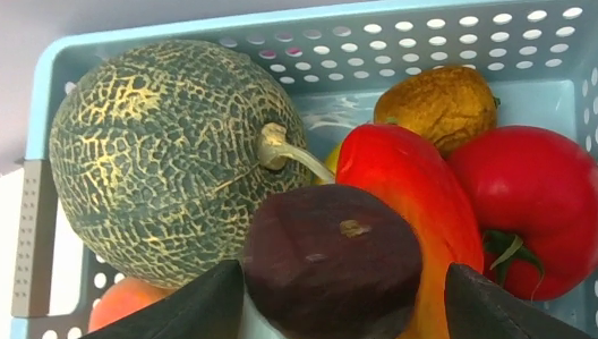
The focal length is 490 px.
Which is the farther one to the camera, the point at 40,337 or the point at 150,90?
the point at 40,337

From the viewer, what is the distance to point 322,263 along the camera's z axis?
0.424 feet

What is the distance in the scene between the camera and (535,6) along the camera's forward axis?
0.666ft

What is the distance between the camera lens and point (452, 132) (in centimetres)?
23.8

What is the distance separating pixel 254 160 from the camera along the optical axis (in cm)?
21.3

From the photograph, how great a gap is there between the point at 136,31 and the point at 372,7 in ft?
0.384

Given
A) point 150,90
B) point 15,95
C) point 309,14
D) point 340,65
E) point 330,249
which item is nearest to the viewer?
point 330,249

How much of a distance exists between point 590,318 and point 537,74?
132 mm

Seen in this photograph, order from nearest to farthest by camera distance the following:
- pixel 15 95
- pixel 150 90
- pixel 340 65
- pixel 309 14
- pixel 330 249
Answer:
pixel 330 249, pixel 150 90, pixel 309 14, pixel 340 65, pixel 15 95

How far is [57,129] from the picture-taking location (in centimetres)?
21.5

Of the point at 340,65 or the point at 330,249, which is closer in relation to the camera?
the point at 330,249

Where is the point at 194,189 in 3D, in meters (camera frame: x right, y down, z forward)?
(-0.040, 0.008, 0.197)

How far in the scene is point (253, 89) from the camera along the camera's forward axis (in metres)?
0.220

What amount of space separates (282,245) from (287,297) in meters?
0.014

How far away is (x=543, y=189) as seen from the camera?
188 millimetres

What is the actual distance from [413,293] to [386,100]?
0.454 feet

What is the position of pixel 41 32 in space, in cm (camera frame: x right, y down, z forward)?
(-13.0, -6.9, 27.0)

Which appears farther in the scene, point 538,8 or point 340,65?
point 340,65

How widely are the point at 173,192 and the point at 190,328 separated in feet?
0.355

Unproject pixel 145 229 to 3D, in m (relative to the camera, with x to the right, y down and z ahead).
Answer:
(-0.060, 0.024, 0.201)

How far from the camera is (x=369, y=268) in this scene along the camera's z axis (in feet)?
0.430

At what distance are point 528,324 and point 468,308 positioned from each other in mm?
19

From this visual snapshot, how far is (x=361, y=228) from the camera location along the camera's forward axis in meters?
0.136
